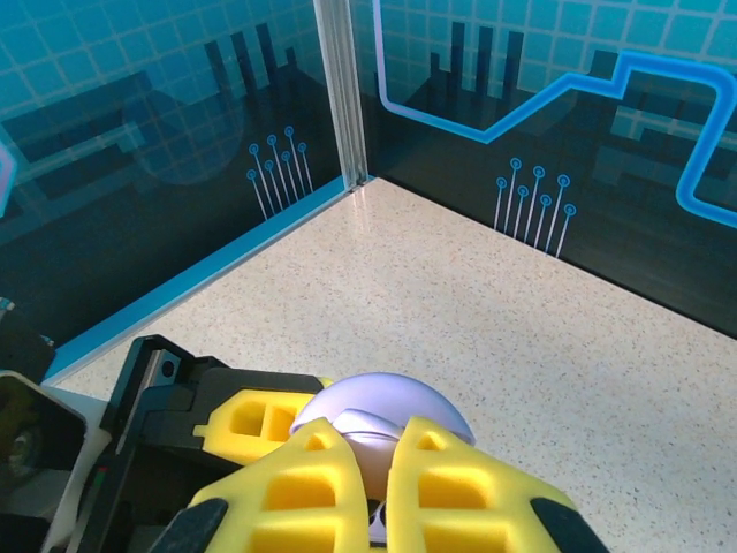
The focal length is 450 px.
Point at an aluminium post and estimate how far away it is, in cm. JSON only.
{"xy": [342, 92], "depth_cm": 79.8}
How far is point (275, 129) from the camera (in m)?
0.76
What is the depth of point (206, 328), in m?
0.65
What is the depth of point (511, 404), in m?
0.52
